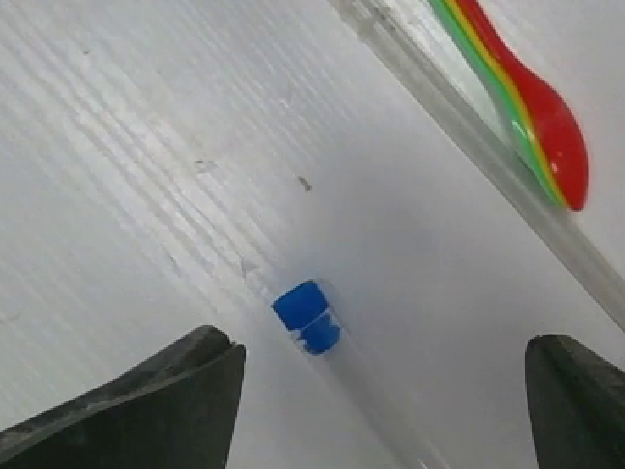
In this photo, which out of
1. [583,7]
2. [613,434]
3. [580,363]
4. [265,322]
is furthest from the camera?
[265,322]

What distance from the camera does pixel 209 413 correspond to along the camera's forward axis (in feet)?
0.422

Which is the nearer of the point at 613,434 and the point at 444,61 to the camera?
the point at 613,434

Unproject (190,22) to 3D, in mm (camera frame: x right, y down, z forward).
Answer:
(-30, -54, 191)

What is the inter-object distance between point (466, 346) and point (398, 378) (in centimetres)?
2.0

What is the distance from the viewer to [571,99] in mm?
182

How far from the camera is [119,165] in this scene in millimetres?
198

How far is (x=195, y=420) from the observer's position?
0.120 m

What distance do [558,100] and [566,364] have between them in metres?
0.088

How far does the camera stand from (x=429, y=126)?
18.7cm

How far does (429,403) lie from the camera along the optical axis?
196 mm

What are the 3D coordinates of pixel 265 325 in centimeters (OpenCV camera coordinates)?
(-1.2, 2.5, 19.9)

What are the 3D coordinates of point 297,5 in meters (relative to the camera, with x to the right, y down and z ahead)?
(-0.003, -0.058, 0.187)

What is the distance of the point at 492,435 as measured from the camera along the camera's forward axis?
19.5cm

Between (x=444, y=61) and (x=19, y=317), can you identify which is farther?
(x=19, y=317)

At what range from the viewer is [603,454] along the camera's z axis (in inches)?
3.65

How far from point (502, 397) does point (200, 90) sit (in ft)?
0.374

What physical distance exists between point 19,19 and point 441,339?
0.449 feet

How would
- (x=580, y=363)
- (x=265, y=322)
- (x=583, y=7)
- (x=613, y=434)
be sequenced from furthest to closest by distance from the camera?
(x=265, y=322)
(x=583, y=7)
(x=580, y=363)
(x=613, y=434)

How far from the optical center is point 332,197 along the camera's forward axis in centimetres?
19.2

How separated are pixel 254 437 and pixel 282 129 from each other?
8.4 centimetres

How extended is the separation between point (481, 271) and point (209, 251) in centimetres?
7.2
